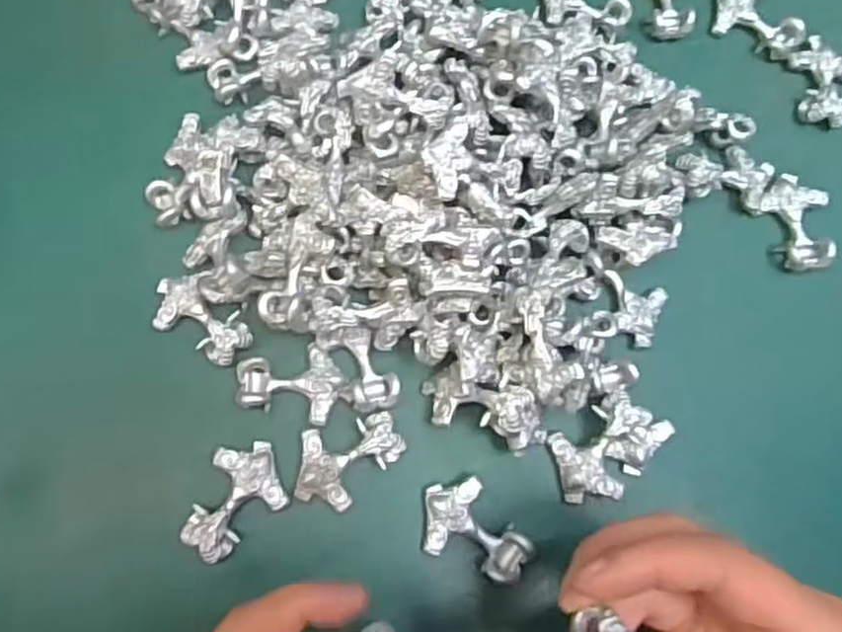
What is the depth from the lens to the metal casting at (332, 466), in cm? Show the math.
Edge pixels: (301, 448), (405, 448)
Actual size across the line of sight ≈ 3.8 cm
Size in the image = 405 - 301 = 104 px
Focal length ≈ 740 px
Distance = focal length · actual size / size in the image = 740 · 3.8 / 104 = 27.0 cm
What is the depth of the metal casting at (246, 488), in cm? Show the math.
Edge pixels: (181, 541), (275, 458)
Actual size across the line of sight ≈ 4.5 cm
Size in the image = √((275 - 181)² + (541 - 458)²) = 125 px
Distance = focal length · actual size / size in the image = 740 · 4.5 / 125 = 26.6 cm
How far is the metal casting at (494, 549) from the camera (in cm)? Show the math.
Edge pixels: (421, 547), (535, 547)
Actual size across the line of sight ≈ 4.1 cm
Size in the image = 535 - 421 = 114 px
Distance = focal length · actual size / size in the image = 740 · 4.1 / 114 = 26.6 cm
